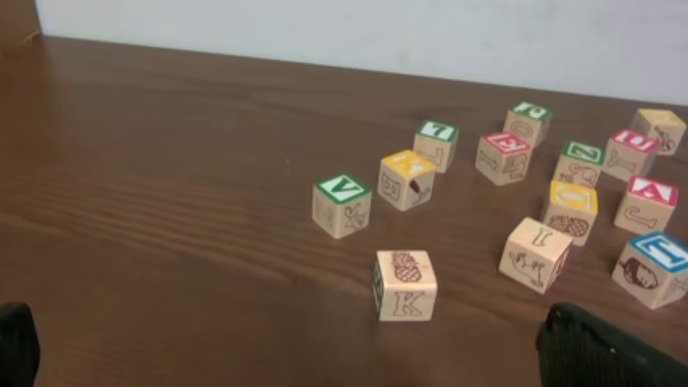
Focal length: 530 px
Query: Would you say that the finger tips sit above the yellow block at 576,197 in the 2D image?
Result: no
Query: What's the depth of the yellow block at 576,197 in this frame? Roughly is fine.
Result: 36 centimeters
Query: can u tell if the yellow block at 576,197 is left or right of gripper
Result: right
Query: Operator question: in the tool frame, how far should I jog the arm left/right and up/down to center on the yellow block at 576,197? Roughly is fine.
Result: right by 20 centimeters, then down by 11 centimeters
